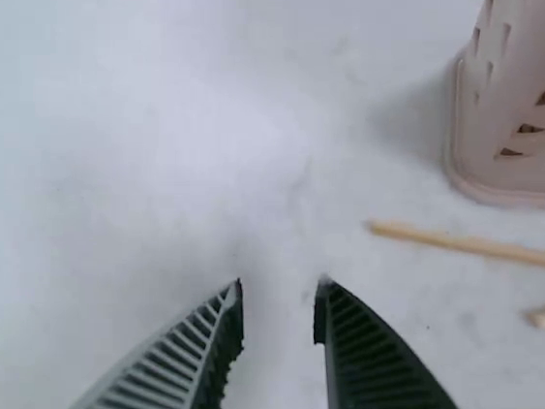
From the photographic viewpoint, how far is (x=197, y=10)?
0.691 ft

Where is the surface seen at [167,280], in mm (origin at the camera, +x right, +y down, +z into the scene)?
(-43, 31, 179)

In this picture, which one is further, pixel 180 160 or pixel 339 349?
pixel 180 160

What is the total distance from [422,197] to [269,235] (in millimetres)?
62

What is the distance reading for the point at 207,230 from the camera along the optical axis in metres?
0.183

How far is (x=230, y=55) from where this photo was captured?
20.3 cm

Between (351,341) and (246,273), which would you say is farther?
(246,273)

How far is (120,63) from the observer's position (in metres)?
0.208

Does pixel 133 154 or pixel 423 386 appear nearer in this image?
pixel 423 386

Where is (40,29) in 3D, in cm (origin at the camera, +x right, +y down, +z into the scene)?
(-11.7, -8.8, 21.8)

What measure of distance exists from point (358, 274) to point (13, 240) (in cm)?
14.8

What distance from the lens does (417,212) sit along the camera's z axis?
0.173 metres

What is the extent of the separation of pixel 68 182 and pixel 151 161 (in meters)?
0.039

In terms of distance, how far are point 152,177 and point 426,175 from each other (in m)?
0.115

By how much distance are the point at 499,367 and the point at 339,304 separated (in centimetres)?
7.5

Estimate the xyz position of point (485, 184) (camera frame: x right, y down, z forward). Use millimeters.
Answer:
(79, -7, 166)

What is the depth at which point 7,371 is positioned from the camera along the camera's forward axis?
0.179m

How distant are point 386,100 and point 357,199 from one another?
4.7cm

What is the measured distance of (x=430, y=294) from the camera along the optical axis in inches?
6.41

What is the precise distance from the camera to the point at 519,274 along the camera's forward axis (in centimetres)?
16.1

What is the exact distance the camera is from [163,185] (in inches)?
7.50
